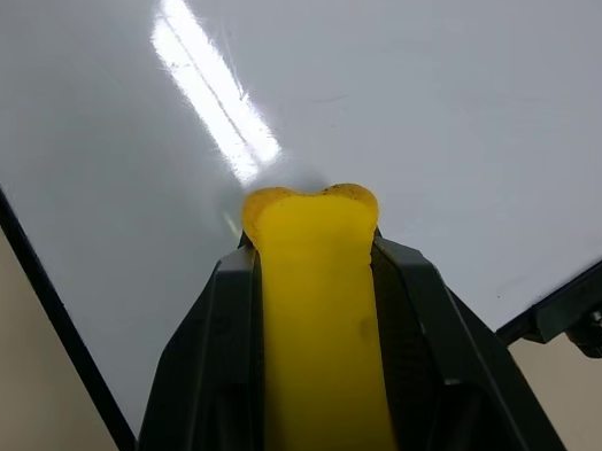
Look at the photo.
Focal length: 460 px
Along the camera's viewing axis, the spot at (379, 401) is 79 mm out.
The depth of the spot at (324, 362) is 81 mm.
The z-distance from the camera to the spot at (231, 359) is 63 mm.
The photo places the spot at (332, 36) at a depth of 118 mm.
Between the spot at (272, 137) and the spot at (294, 321), the one that lies farther from the camera is the spot at (272, 137).
